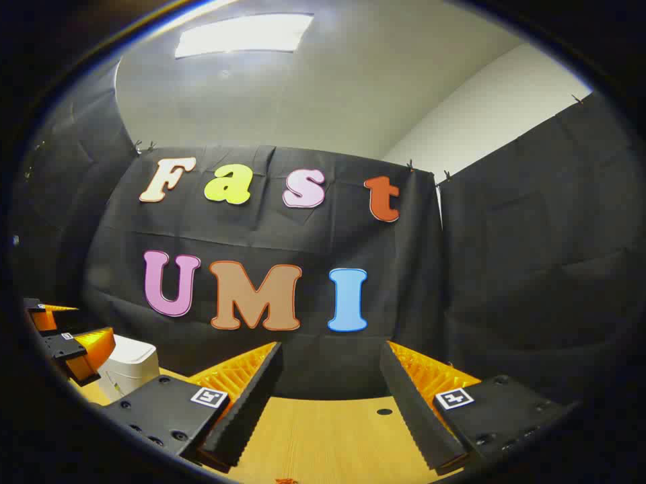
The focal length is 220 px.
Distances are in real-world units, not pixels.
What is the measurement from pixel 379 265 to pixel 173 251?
2.671ft

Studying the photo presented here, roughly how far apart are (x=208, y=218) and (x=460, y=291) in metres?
1.110

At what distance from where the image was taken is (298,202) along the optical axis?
0.919m

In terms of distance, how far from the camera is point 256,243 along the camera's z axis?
787 mm

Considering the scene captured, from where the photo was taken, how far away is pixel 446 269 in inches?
35.94

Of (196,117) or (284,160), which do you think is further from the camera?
(196,117)

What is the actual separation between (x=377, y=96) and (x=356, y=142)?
0.744 m

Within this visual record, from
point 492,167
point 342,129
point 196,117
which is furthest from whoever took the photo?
point 342,129

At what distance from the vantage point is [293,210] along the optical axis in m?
0.897

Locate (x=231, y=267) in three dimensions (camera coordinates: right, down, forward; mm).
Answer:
(-318, 93, 725)

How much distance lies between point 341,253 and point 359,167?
0.596 m

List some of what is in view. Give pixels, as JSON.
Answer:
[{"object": "desktop", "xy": [329, 430]}, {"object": "small orange scrap", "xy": [286, 482]}, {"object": "bin", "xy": [130, 366]}]

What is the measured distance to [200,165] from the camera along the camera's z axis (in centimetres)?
99.1

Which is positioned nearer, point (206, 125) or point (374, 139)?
point (206, 125)

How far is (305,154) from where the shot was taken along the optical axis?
111.5 cm

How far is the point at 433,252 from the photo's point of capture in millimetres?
919

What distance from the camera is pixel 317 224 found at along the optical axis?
2.857 feet

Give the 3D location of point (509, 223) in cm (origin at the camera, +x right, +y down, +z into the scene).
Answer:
(77.6, -11.5, 69.1)
